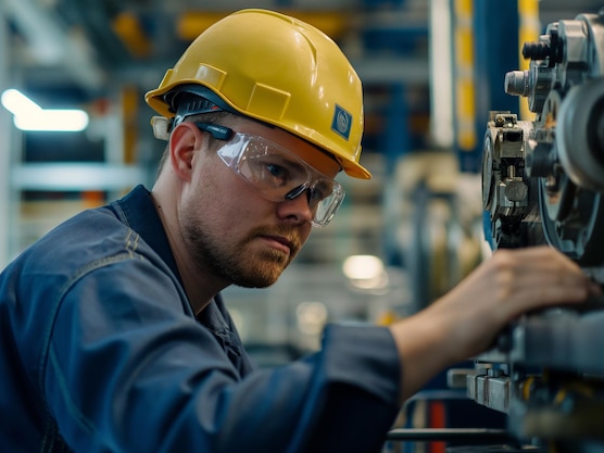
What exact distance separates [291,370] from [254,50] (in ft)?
3.14

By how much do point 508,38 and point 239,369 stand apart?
2616mm

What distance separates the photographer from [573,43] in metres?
1.23

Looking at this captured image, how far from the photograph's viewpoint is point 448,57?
19.3 feet

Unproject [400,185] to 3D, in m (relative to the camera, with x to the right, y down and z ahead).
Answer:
(1.04, -0.44, 8.68)

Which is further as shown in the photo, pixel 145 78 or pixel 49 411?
pixel 145 78

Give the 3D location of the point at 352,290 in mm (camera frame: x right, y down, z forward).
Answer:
(619, 785, 10077)

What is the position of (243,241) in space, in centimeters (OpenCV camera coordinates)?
(-12, 3, 174)

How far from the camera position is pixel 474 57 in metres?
4.36

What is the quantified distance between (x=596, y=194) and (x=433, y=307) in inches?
11.7

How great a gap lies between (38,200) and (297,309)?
3657 mm

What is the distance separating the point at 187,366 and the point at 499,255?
445mm

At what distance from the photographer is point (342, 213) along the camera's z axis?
10631 mm

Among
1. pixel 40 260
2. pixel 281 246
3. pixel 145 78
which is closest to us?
pixel 40 260

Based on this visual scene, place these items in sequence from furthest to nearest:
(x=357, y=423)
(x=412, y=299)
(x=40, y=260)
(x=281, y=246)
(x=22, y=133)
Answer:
1. (x=22, y=133)
2. (x=412, y=299)
3. (x=281, y=246)
4. (x=40, y=260)
5. (x=357, y=423)

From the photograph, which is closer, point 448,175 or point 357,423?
point 357,423

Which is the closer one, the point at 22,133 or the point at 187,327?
the point at 187,327

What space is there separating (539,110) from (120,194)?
7.51 meters

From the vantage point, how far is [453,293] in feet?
3.62

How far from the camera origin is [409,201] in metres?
8.08

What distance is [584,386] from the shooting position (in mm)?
1083

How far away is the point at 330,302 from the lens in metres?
9.86

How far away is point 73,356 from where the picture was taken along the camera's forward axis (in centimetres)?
118
